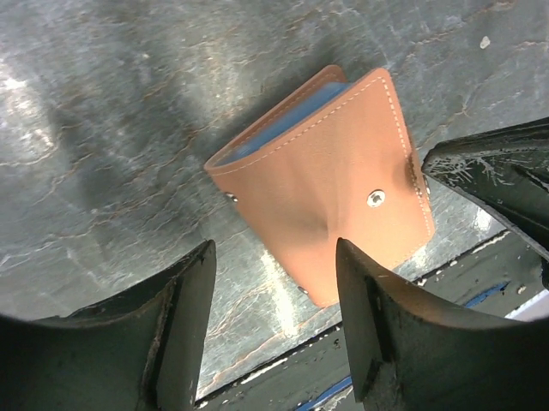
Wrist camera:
In three-dimensional space, how far apart are the surface at (432,56) and the surface at (301,142)?
=> approx. 95 millimeters
Work out whether the surface at (435,247) or the surface at (432,56) is the more distant one.
=> the surface at (435,247)
Work out how far the surface at (484,92) is from the surface at (435,247).
=> approx. 107 millimeters
